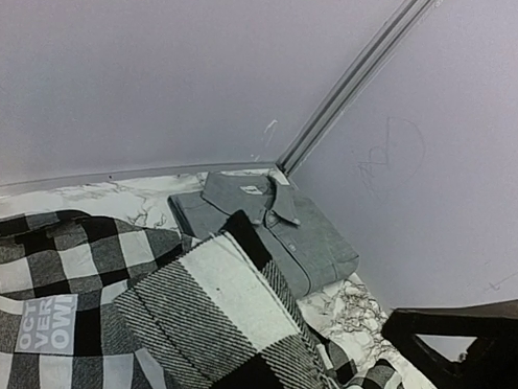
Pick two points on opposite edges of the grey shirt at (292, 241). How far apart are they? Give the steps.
Physical span ≈ 26.8 cm
Endpoints: (203, 189), (349, 274)
Apparent span = √((349 - 203)² + (274 - 189)²) = 169 px
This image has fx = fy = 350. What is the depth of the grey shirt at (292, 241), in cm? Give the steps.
Depth = focal length × physical span / apparent span = 350 × 26.8 / 169 = 55.5 cm
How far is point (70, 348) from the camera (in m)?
0.270
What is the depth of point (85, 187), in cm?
40.7
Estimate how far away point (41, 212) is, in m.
0.332
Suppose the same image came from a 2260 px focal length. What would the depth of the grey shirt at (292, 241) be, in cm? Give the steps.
Depth = focal length × physical span / apparent span = 2260 × 26.8 / 169 = 358.4 cm
